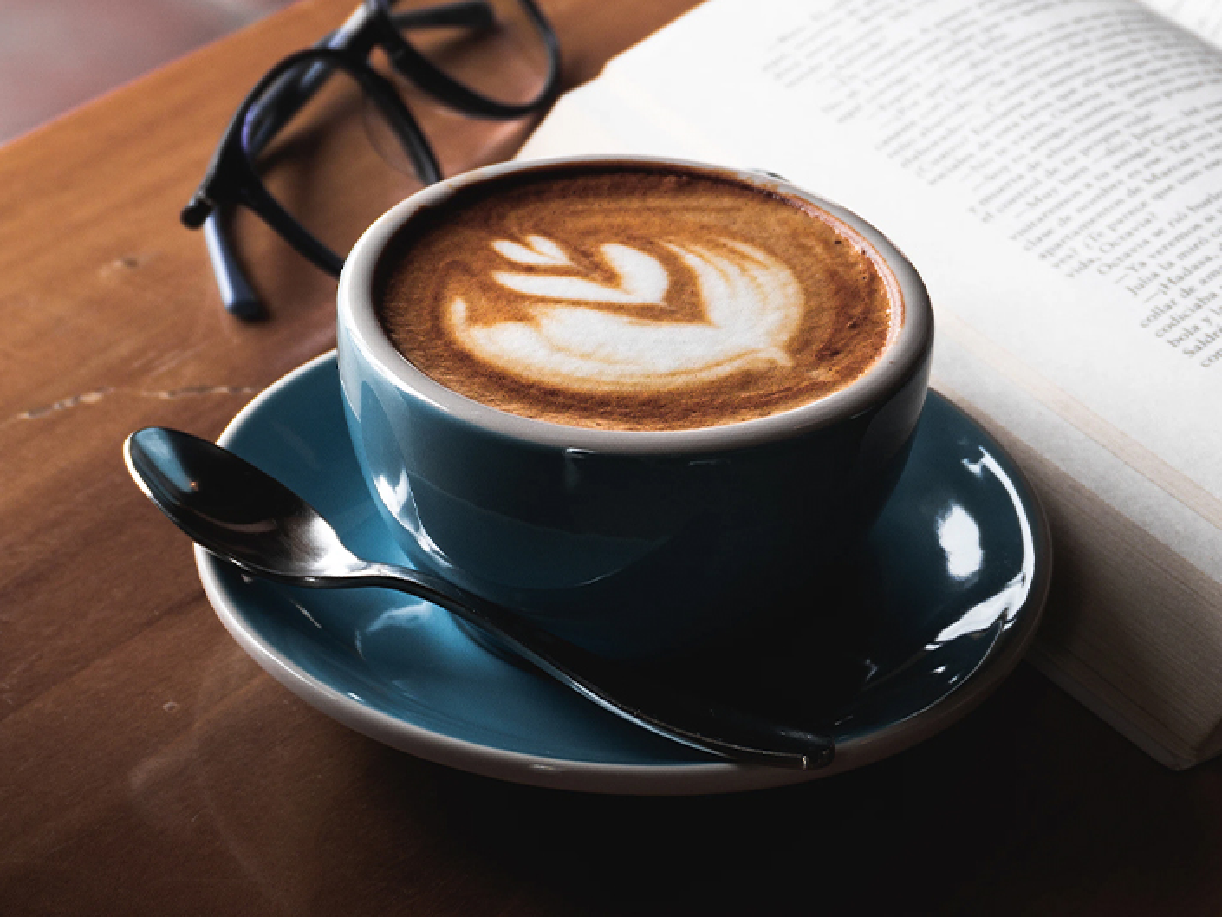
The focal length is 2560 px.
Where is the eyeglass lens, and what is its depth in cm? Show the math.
Position in the image: (328, 153)
Edges: (283, 77), (368, 224)
Size in the image = sqrt((368 - 283)^2 + (224 - 77)^2) = 170 px
True size: about 3.8 cm
Depth = focal length * true size / size in the image = 2560 * 3.8 / 170 = 57.2 cm
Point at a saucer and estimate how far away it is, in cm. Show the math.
Position in the image: (546, 734)
Edges: (222, 623), (1033, 623)
Size in the image = 1033 - 222 = 811 px
True size: about 13.6 cm
Depth = focal length * true size / size in the image = 2560 * 13.6 / 811 = 42.9 cm
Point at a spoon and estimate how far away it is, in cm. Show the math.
Position in the image: (318, 557)
Edges: (125, 458), (824, 763)
Size in the image = sqrt((824 - 125)^2 + (763 - 458)^2) = 763 px
True size: about 12.5 cm
Depth = focal length * true size / size in the image = 2560 * 12.5 / 763 = 41.9 cm
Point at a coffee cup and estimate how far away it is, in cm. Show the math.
Position in the image: (628, 390)
Edges: (342, 366), (919, 408)
Size in the image = sqrt((919 - 342)^2 + (408 - 366)^2) = 579 px
True size: about 9.6 cm
Depth = focal length * true size / size in the image = 2560 * 9.6 / 579 = 42.4 cm
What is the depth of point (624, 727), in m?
0.413
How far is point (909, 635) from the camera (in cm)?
44.0
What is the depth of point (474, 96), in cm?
59.6
